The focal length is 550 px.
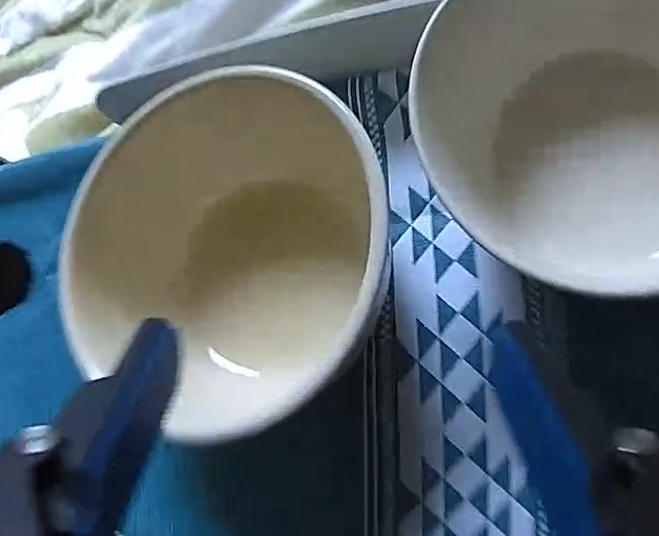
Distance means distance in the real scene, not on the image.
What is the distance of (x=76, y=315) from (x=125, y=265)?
0.096 feet

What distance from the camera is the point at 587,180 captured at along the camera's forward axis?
0.549 feet

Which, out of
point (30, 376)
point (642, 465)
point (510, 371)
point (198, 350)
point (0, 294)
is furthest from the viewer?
point (30, 376)

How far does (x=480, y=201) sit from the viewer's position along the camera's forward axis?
0.155 m

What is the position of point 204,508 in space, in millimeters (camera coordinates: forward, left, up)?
(204, 50, -99)

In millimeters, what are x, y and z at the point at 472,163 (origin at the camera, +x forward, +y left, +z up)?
(162, -44, 32)

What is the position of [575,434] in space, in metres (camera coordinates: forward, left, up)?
(0.080, -0.039, -0.028)

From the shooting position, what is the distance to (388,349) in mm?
193

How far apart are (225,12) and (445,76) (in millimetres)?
382

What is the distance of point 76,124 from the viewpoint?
0.511 metres

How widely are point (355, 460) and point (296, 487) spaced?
0.026 meters

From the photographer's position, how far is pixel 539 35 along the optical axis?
0.162 metres

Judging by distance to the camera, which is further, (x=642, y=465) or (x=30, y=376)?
(x=30, y=376)

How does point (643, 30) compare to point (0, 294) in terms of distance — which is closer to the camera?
point (0, 294)

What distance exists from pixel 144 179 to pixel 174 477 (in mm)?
123

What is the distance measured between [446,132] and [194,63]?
122 mm

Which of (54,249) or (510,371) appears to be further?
(54,249)

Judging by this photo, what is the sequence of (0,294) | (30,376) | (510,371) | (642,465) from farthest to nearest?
(30,376) → (0,294) → (510,371) → (642,465)

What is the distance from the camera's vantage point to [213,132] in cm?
18.5

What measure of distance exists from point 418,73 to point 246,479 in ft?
0.523

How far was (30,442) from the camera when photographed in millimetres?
74

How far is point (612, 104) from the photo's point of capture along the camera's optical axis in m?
0.167

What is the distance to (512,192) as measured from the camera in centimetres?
17.2
